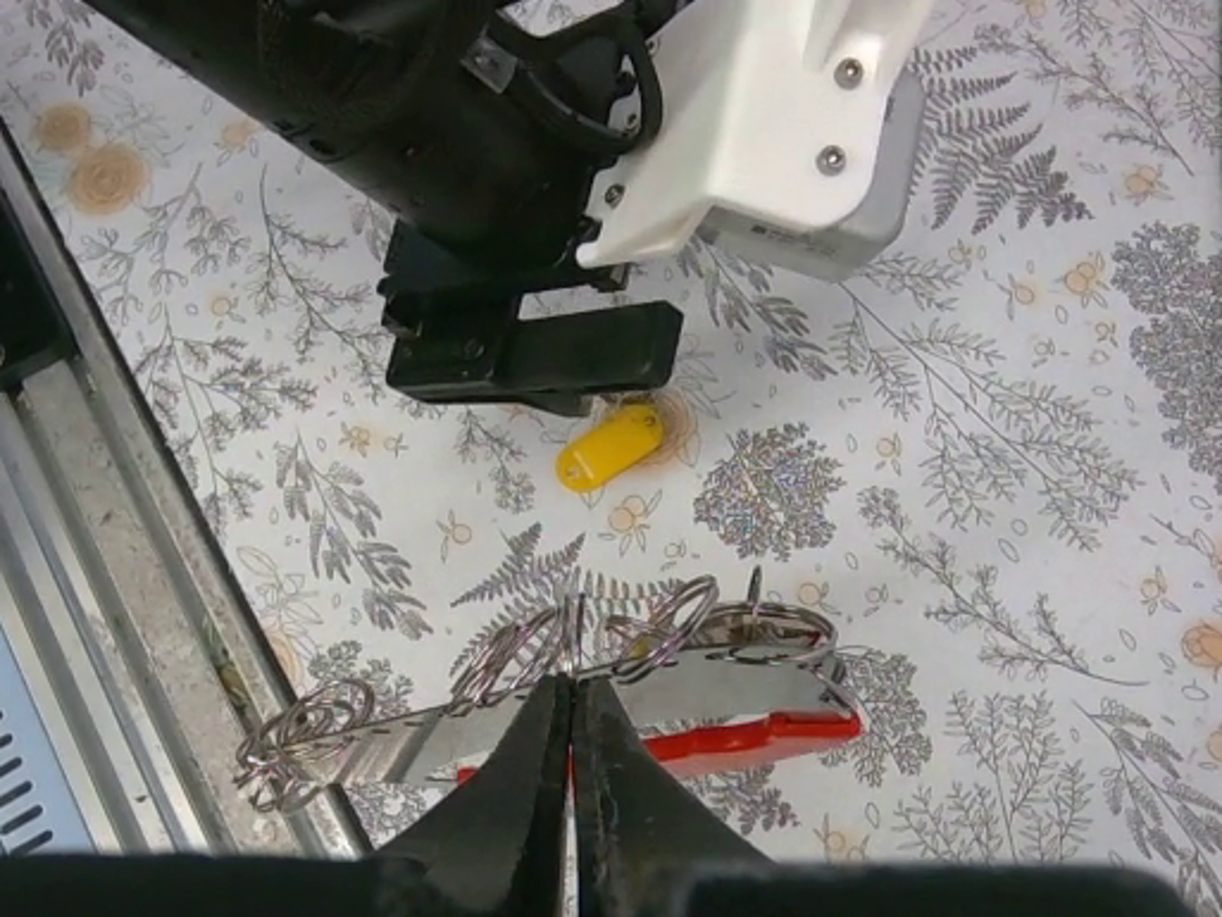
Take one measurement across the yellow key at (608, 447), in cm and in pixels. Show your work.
Physical size ≈ 4.9 cm
Opposite edges: (559, 479), (658, 416)
Size in the image = √((658 − 559)² + (479 − 416)²) = 117 px
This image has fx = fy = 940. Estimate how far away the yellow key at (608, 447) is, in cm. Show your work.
Depth = focal length × physical size ÷ size in the image = 940 × 4.9 ÷ 117 = 39.4 cm
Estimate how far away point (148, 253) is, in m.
0.434
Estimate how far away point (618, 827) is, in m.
0.087
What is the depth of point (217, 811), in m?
0.364
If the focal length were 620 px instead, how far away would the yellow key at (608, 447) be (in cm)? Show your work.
Depth = focal length × physical size ÷ size in the image = 620 × 4.9 ÷ 117 = 26.0 cm
